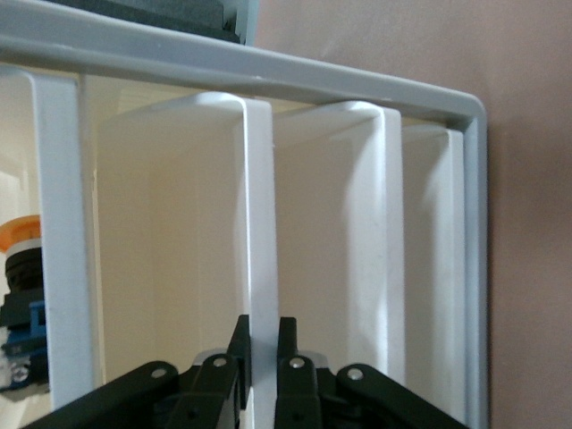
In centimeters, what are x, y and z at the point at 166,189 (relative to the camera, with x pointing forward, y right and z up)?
(23.4, -8.3, 2.0)

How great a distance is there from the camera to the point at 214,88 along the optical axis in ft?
0.452

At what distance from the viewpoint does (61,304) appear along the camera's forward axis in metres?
0.111

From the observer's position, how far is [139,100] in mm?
145

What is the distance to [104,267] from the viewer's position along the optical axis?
0.254 meters

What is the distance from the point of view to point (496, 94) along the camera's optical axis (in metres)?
0.208

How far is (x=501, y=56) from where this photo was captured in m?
0.205

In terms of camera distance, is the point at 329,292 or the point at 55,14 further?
the point at 329,292

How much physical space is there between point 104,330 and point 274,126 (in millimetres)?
193

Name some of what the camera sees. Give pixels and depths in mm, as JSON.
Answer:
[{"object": "drawer", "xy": [259, 223], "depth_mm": 135}]

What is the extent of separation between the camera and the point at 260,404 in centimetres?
13.4

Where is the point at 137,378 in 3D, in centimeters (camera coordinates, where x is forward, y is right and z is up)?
(10.7, -4.7, -5.0)

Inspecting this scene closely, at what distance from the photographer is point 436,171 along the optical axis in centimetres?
21.2

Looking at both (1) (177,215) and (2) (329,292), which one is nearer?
(2) (329,292)

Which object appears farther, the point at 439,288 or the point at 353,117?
the point at 439,288

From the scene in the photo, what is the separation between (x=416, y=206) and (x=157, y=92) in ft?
0.539

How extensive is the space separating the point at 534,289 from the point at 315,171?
5.48 inches

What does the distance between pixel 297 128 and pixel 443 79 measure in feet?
0.412
